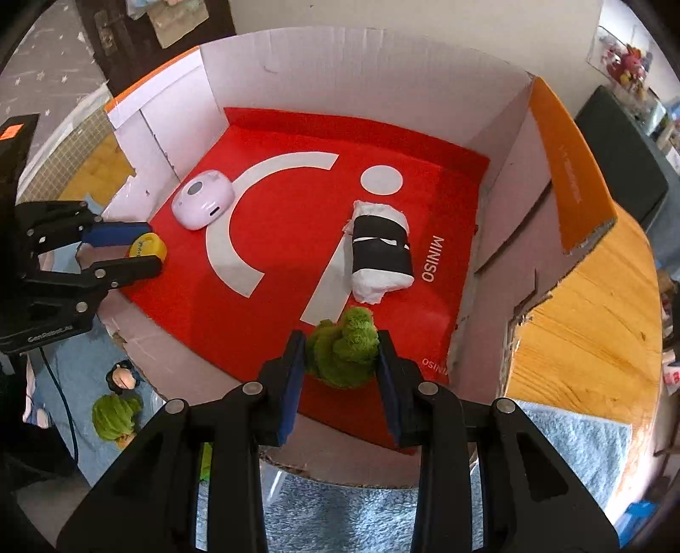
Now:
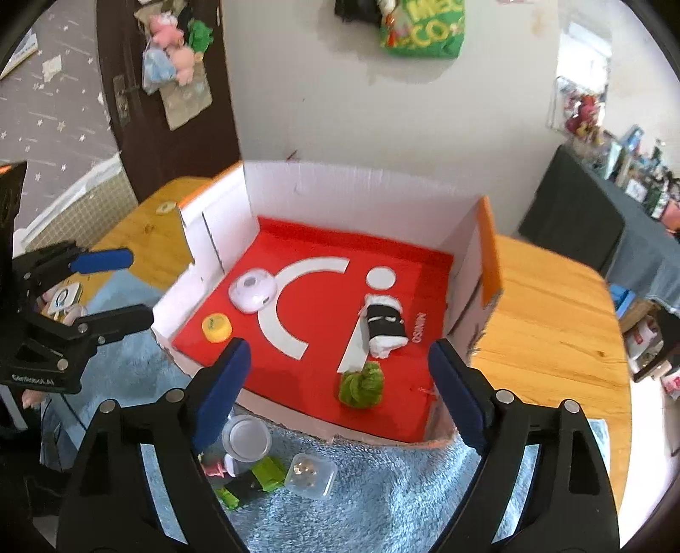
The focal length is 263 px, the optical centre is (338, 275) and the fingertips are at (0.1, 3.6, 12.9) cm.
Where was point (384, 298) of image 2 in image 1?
[382, 208]
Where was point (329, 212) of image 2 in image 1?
[312, 93]
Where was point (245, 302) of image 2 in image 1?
[188, 214]
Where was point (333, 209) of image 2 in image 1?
[318, 87]
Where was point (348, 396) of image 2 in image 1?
[313, 366]
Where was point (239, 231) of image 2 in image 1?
[199, 129]
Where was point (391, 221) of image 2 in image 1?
[399, 103]
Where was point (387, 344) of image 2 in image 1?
[379, 284]
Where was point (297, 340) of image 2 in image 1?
[250, 267]
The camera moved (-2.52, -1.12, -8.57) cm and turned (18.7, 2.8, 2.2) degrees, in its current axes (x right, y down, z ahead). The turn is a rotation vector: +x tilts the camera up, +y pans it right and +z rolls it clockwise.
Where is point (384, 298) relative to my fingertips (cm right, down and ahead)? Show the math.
In image 1: (382, 208)
Lens distortion: small
Corrected for the turn = (382, 208) rotated by (-18.7, -2.8, -2.2) degrees = (367, 294)
Shift in x = 367 - 384 = -17 px
Pixels from centre = 367 - 338 = 29 px
Depth = (focal length * move right - pixels from centre * move ahead) / shift = (263 * (-2.52) - 29 * (-8.57)) / (-17) = (-662.76 - (-248.53)) / (-17) = -414.23 / (-17) = 24.4 cm
Right of the camera = (x - centre x) * depth / focal length = (384 - 338) * 24.4 / 263 = 4.3 cm
Down from the camera = (y - centre y) * depth / focal length = (298 - 275) * 24.4 / 263 = 2.1 cm
From the fingertips = (right, down, depth) - fingertips = (4.3, 2.1, 24.4) - (0.1, 3.6, 12.9) = (4.2, -1.5, 11.5) cm
Between the fingers? no
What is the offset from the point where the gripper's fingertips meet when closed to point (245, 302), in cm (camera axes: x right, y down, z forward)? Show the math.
In image 1: (188, 214)
Lens distortion: too large to triangulate
Depth: about 24.8 cm
Right of the camera: about -9.3 cm
Down from the camera: about 2.6 cm
From the fingertips = (right, down, depth) - fingertips = (-9.3, 2.6, 24.8) - (0.1, 3.6, 12.9) = (-9.4, -1.0, 11.9) cm
Between the fingers? no
